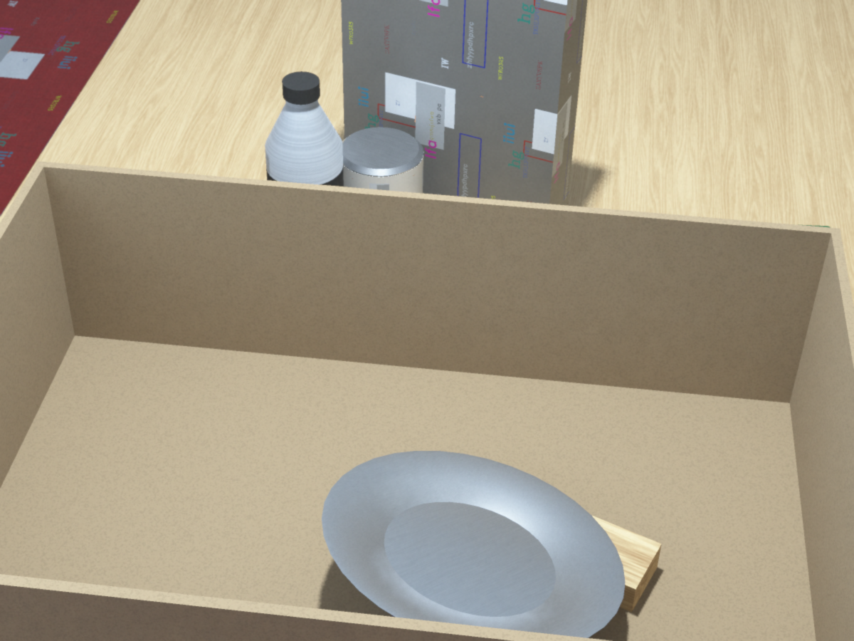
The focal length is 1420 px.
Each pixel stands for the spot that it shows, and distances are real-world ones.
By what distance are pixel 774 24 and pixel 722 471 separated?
740mm

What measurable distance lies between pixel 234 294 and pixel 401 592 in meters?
0.34

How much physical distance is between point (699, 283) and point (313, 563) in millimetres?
354

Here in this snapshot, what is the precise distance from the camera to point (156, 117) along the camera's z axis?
1449mm

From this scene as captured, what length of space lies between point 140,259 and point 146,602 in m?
0.42

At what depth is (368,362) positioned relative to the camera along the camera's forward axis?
1157mm

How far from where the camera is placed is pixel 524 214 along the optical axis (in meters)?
1.04

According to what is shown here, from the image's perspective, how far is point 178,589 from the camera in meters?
0.97

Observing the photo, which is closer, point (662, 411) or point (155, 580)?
point (155, 580)

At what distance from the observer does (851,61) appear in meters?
1.56

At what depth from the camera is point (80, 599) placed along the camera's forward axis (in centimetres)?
76.1

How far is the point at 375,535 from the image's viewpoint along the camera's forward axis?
93.3 centimetres

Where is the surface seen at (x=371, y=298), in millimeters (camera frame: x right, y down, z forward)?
(-44, -18, 1113)

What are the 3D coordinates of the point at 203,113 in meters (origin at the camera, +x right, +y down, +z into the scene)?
(-0.230, -0.213, 1.457)

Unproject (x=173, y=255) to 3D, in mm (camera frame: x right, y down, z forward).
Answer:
(-199, -51, 1111)

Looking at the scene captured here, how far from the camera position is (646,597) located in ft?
3.20

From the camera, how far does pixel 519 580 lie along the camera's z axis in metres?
0.93

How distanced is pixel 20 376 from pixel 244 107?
19.50 inches

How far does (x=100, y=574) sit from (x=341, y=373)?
264 millimetres

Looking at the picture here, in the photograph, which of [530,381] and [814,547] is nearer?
[814,547]
